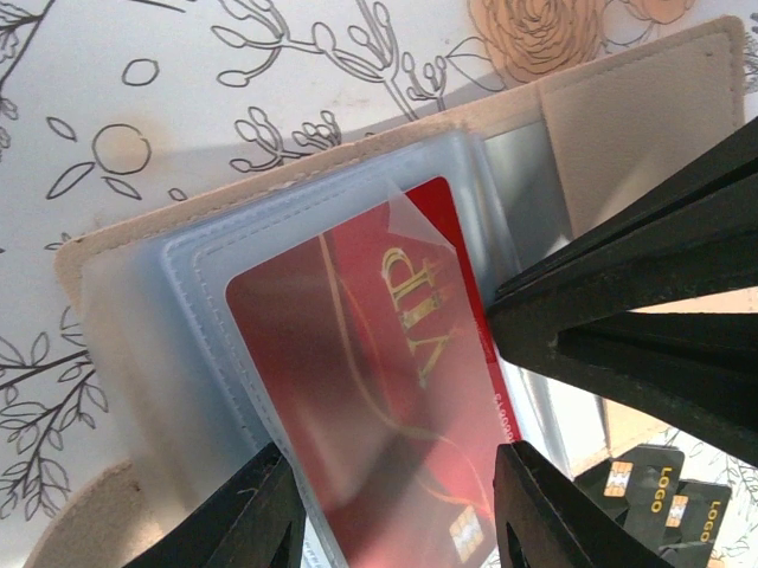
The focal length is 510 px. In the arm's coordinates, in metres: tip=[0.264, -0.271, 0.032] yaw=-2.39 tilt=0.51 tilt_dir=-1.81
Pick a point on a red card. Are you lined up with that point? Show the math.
Red card: at (385, 355)
Where the gripper would land: (383, 446)
Offset right in the picture ~ 0.001 m
Offset up in the picture ~ 0.018 m
Picture right, in the arm's axes = (cos(yaw), sin(yaw)) = (cos(-2.39), sin(-2.39)) = (-0.731, -0.683)
Picture up, in the arm's axes = (-sin(yaw), cos(yaw)) = (0.683, -0.731)
Move = offset right * picture right + offset up * picture up = 0.001 * (-0.731, -0.683) + 0.018 * (0.683, -0.731) = (0.012, -0.014) m
Goal = tip + move = (0.264, -0.271) + (0.012, -0.014) = (0.276, -0.285) m
Length of the move = sqrt(0.012**2 + (-0.014)**2) = 0.018 m
Lined up (within 0.02 m)? 0.018 < 0.02, so yes
